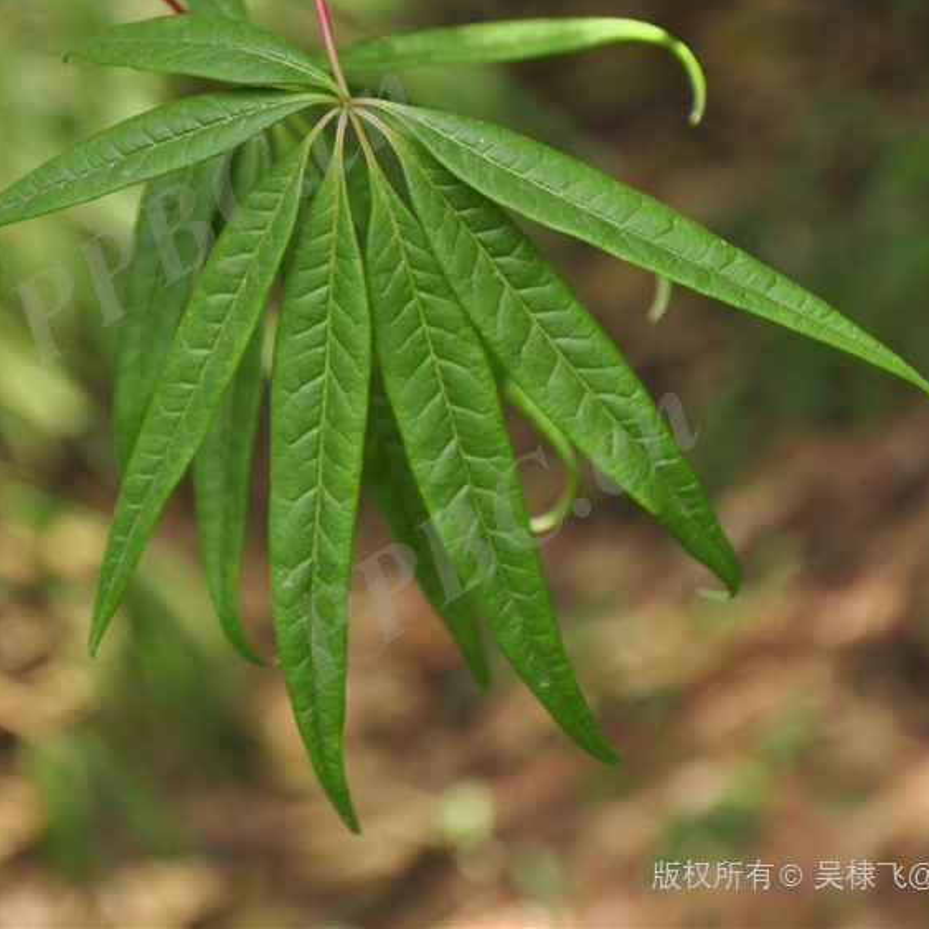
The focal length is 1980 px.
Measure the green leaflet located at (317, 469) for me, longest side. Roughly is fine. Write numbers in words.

eleven centimetres

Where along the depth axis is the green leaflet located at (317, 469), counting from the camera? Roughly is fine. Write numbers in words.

thirty-two centimetres

